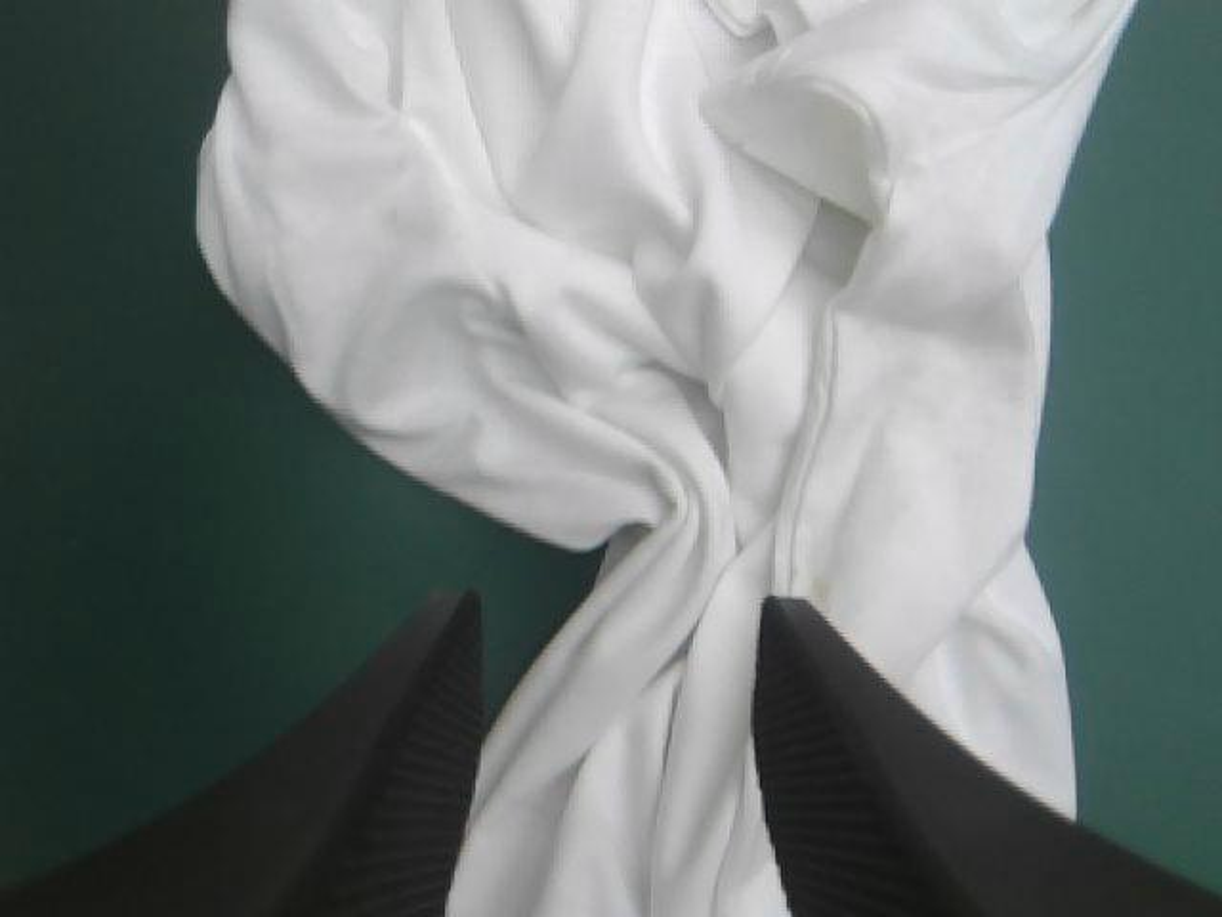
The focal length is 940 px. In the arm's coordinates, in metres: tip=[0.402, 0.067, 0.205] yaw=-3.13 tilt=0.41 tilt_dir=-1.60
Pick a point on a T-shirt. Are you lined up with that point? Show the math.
T-shirt: at (631, 383)
Spot straight below the gripper: (603, 563)
Error right in the picture ≈ 0.007 m
Error up in the picture ≈ 0.046 m
Picture right, in the arm's axes = (cos(yaw), sin(yaw)) = (cos(-3.13), sin(-3.13)) = (-1.000, -0.012)
Picture up, in the arm's axes = (-sin(yaw), cos(yaw)) = (0.012, -1.000)
Move = error right · picture right + error up · picture up = 0.007 · (-1.000, -0.012) + 0.046 · (0.012, -1.000) = (-0.006, -0.046) m
New position = tip + move = (0.402, 0.067) + (-0.006, -0.046) = (0.396, 0.021) m
Length of the move = √((-0.006)² + (-0.046)²) = 0.046 m
Lined up (within 0.02 m)? 0.046 ≥ 0.02, so no
